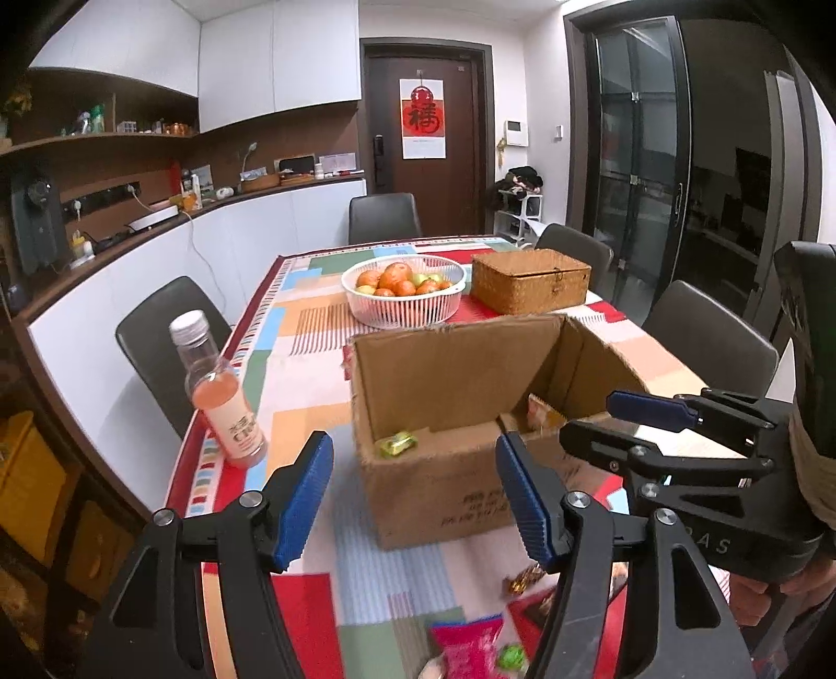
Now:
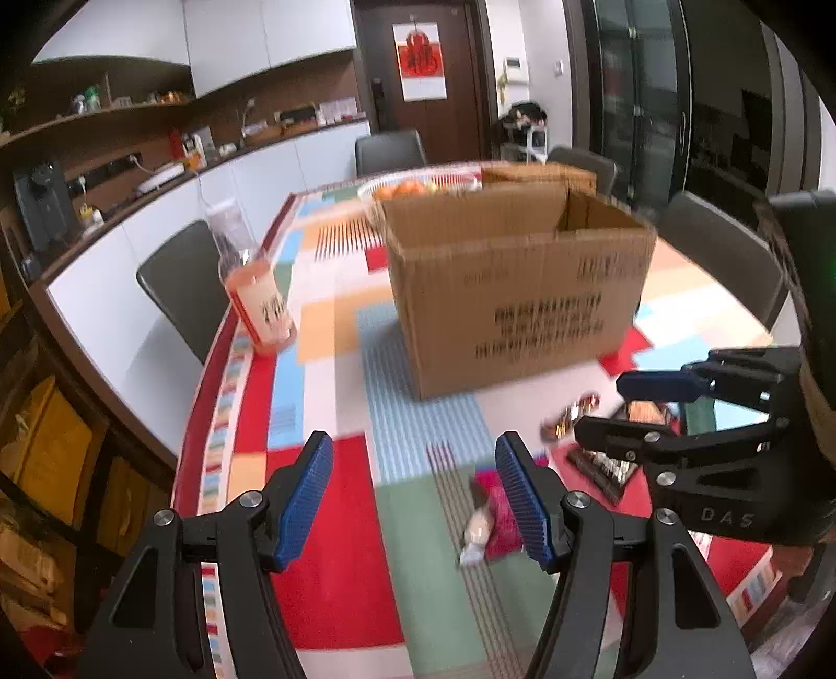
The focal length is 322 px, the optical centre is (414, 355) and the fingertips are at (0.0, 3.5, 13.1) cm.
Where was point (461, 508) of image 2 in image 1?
[417, 654]
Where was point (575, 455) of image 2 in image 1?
[531, 611]
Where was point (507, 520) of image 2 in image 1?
[457, 672]
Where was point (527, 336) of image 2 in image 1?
[497, 507]
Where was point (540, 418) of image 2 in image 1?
[503, 571]
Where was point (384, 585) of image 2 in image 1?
out of view
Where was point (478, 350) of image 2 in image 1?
[444, 521]
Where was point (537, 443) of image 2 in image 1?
[496, 599]
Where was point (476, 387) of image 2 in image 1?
[442, 540]
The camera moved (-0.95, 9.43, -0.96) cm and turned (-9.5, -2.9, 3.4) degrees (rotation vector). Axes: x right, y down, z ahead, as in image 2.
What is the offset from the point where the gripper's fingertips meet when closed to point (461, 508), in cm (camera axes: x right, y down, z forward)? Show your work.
Match in image 1: (417, 654)
Lens distortion: too large to triangulate
Estimated depth ≈ 22.5 cm
Right of the camera ≈ 3.6 cm
Down from the camera ≈ 11.7 cm
From the fingertips = (right, down, depth) - fingertips = (3.6, 11.7, 22.5) - (0.0, 3.5, 13.1) = (3.6, 8.2, 9.4) cm
Would the fingertips close on that exact spot? no
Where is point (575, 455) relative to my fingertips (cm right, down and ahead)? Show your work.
Match in image 1: (531, 611)
Lens distortion: too large to triangulate
Estimated depth ≈ 23.2 cm
Right of the camera ≈ 13.2 cm
Down from the camera ≈ 8.2 cm
From the fingertips = (right, down, depth) - fingertips = (13.2, 8.2, 23.2) - (0.0, 3.5, 13.1) = (13.2, 4.7, 10.1) cm
Would the fingertips close on that exact spot? no
